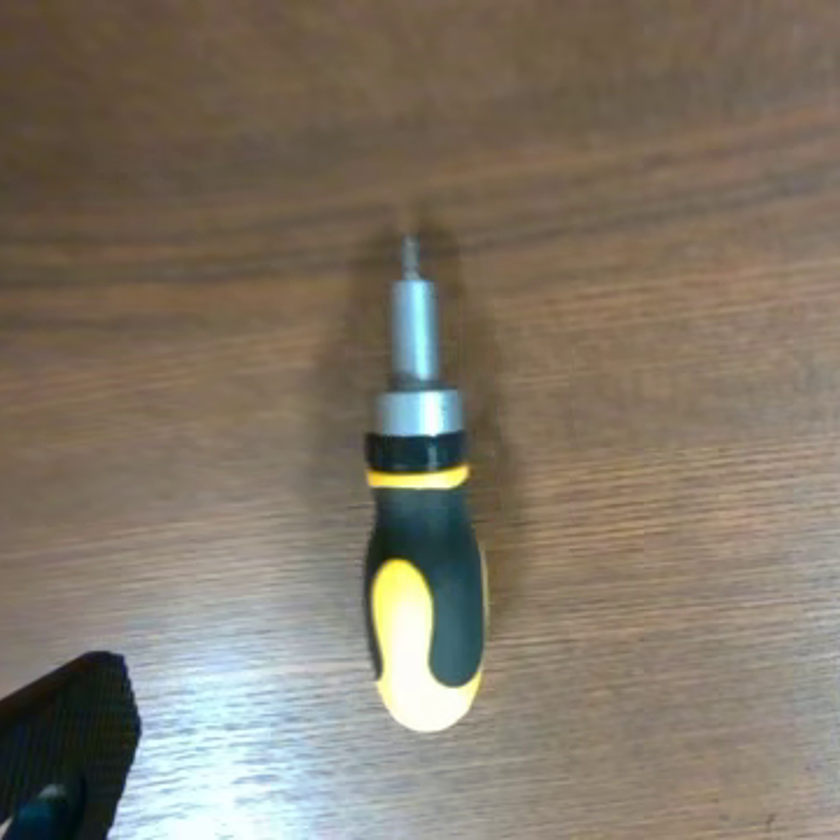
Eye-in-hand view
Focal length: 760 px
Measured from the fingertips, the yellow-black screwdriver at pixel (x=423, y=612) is 80mm away.
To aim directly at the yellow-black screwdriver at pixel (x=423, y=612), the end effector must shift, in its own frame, down.
